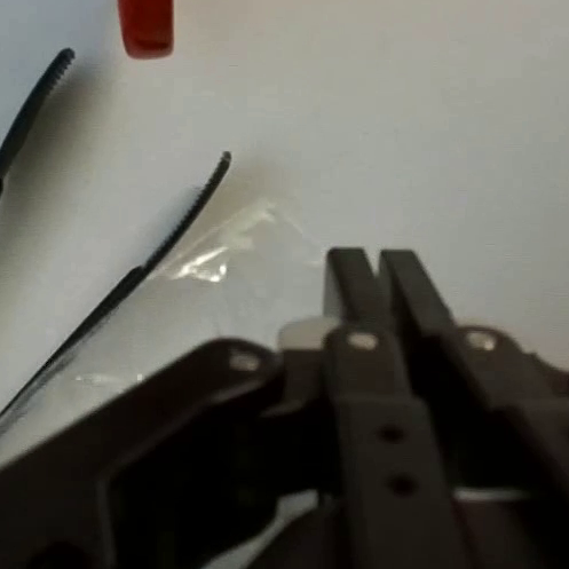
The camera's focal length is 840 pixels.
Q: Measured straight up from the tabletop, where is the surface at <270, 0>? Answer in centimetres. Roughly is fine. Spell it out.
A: zero centimetres
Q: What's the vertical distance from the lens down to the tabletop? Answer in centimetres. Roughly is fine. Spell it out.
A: thirty-two centimetres
